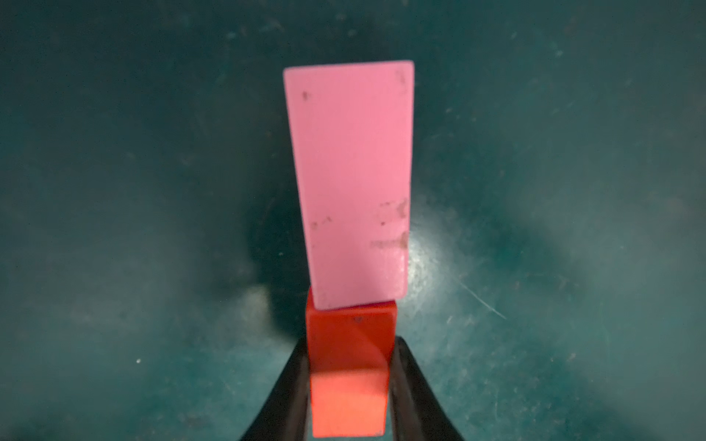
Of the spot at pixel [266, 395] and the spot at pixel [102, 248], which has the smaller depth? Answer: The spot at pixel [102, 248]
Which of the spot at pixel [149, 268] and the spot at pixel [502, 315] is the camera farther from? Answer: The spot at pixel [502, 315]
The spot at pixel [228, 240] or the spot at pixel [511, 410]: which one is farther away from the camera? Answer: The spot at pixel [511, 410]
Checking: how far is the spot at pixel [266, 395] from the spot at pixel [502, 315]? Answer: 9.7 centimeters
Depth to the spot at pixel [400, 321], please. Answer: 9.2 centimeters
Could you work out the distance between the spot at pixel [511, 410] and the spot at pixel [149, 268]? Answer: 16.3 centimeters
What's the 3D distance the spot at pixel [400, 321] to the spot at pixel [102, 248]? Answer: 9.7 centimeters
